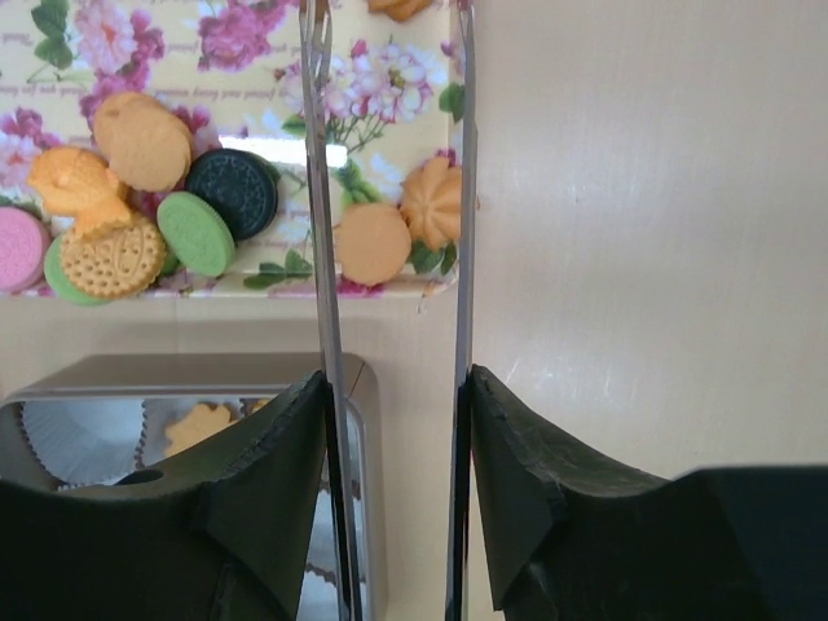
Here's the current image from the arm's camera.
In this shot, the vertical image direction of the round orange cookie at <371, 233> with respect to the floral tray at <216, 58> is down.
The horizontal direction the orange flower-shaped cookie at <432, 188> must move in the image to reach the floral tray at <216, 58> is left.
From the camera's view, relative to the round orange cookie at <371, 233>, the floral tray at <216, 58> is on the left.
In image terms, the vertical direction the orange flower-shaped cookie at <432, 188> must move to reach the floral tray at <216, 58> is up.
